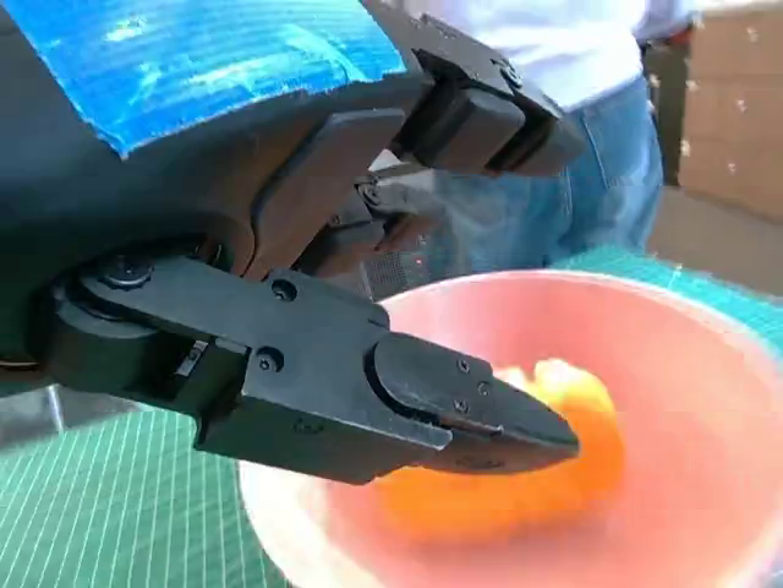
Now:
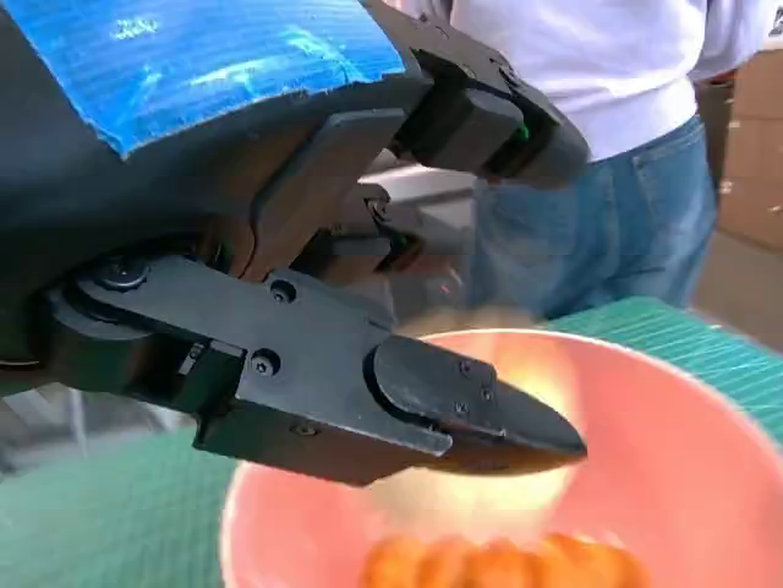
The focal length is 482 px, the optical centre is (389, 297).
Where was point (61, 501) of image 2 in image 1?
[43, 483]
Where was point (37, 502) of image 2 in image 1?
[17, 487]
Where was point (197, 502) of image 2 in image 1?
[184, 471]
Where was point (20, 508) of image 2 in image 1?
out of view
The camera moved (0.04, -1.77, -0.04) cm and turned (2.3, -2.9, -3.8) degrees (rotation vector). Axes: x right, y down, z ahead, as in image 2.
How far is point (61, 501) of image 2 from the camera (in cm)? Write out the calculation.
Match in image 1: (43, 483)
Lens distortion: small
Corrected for the turn = (43, 483) rotated by (-2.3, 2.9, 3.8) degrees = (62, 476)
Shift in y = 476 - 501 = -25 px
Pixels from centre = 476 - 297 = 179 px
Depth = (focal length * move down - pixels from centre * move ahead) / shift = (482 * (-1.77) - 179 * (-0.04)) / (-25) = (-853.14 - (-7.16)) / (-25) = -845.98 / (-25) = 33.8 cm
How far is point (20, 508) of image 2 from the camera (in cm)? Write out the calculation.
Match in image 1: out of view, so can't triangulate
Estimated depth: about 32.9 cm
